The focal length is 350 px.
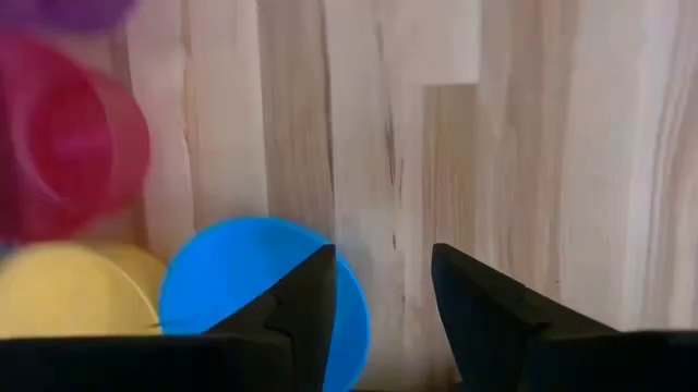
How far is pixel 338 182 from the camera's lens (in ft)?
0.753

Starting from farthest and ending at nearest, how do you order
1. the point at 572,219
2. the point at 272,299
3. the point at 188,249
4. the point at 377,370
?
the point at 377,370, the point at 572,219, the point at 188,249, the point at 272,299

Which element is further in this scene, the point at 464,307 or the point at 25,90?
the point at 25,90

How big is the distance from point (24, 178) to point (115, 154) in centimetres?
9.6

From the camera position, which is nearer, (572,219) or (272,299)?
(272,299)

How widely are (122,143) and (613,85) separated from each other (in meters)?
0.295

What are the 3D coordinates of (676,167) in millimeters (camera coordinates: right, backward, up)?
(189, -207, 19)

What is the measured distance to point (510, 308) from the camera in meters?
0.065

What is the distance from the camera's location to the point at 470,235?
0.742ft

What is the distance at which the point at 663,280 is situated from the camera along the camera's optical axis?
21.8 cm

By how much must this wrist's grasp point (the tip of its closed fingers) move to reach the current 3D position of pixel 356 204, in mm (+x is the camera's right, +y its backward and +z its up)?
(-11, -121, 15)

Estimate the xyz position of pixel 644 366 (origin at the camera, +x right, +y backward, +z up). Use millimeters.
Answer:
(31, -38, -18)

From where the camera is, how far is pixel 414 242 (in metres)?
0.231

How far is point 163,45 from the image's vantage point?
22.7 centimetres

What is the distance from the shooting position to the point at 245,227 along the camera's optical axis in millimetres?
195

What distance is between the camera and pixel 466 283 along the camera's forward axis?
0.262 ft

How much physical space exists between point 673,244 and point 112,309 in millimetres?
339

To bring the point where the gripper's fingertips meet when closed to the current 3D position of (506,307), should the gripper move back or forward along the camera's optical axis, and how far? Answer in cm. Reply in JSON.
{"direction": "back", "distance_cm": 4.4}

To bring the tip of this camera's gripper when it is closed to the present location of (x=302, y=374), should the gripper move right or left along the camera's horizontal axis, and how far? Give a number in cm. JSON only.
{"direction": "left", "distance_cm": 2.1}

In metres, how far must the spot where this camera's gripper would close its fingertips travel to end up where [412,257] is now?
0.127

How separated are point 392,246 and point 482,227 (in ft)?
0.193

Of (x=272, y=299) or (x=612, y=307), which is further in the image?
(x=612, y=307)

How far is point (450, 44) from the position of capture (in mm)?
210

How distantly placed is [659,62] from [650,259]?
0.385ft

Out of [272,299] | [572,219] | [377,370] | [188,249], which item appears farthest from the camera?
[377,370]

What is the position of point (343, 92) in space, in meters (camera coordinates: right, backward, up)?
(-0.009, -0.220, 0.066)

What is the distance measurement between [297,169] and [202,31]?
0.349ft
